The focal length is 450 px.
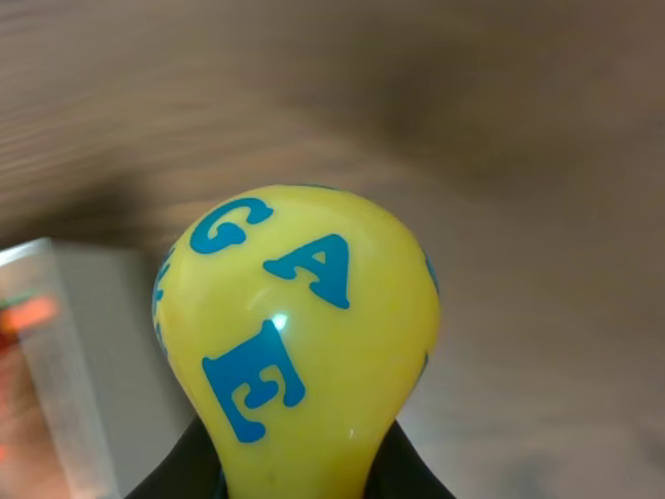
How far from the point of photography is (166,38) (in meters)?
0.31

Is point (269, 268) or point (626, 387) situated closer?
point (269, 268)

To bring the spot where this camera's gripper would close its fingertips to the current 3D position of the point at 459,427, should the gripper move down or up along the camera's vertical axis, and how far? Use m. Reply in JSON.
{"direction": "down", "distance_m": 0.074}

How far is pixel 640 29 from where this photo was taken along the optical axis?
11.29 inches

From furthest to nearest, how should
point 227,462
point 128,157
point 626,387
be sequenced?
point 128,157 → point 626,387 → point 227,462

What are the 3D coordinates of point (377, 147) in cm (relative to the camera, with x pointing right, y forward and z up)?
(2.8, 29.6, 6.6)

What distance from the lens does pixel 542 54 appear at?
0.954 ft

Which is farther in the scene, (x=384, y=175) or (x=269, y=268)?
(x=384, y=175)

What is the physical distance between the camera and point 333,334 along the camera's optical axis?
0.07 metres

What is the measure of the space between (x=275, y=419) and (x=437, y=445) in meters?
0.25

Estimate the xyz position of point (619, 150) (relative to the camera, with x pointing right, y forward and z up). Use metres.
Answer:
(0.171, 0.283, 0.059)

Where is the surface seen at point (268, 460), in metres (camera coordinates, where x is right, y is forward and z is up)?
(-0.009, 0.062, -0.029)

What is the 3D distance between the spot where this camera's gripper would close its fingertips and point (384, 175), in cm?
22.0

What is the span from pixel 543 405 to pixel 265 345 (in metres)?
0.27

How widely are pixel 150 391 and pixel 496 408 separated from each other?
0.21 m

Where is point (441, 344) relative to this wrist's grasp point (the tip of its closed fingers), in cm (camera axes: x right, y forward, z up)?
(7.5, 19.1, -2.4)

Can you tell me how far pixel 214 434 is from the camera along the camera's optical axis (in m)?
0.07

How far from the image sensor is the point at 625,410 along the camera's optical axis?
274 mm

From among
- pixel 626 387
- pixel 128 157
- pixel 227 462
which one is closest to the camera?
pixel 227 462

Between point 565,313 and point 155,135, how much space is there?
291 mm

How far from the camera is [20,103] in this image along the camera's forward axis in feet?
1.05

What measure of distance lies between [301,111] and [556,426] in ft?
0.82

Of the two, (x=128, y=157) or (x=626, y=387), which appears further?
(x=128, y=157)

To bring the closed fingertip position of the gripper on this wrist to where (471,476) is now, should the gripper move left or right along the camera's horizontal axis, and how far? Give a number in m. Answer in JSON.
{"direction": "right", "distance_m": 0.092}

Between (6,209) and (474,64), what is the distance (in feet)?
1.14

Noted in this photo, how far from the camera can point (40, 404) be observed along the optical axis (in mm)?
238

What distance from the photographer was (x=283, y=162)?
300 millimetres
